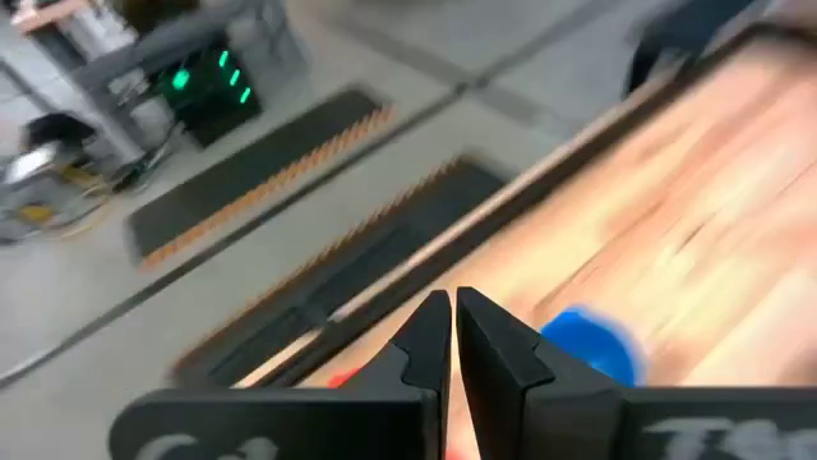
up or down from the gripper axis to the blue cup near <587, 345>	Down.
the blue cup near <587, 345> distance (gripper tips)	29 cm.
